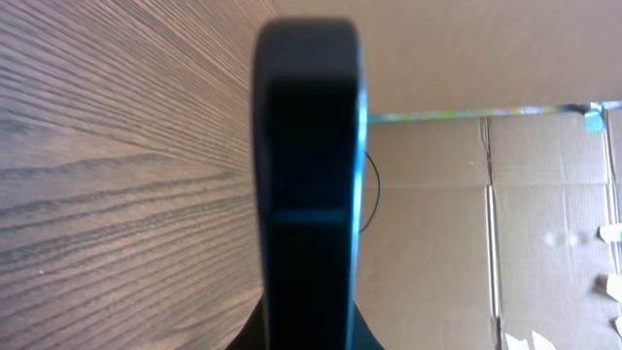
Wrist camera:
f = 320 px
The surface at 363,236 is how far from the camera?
around 1028 mm
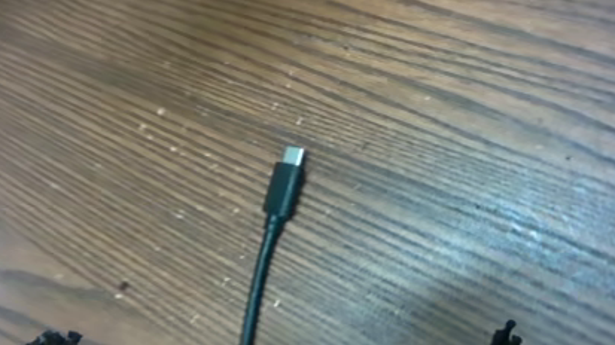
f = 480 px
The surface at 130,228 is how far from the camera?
around 200 mm
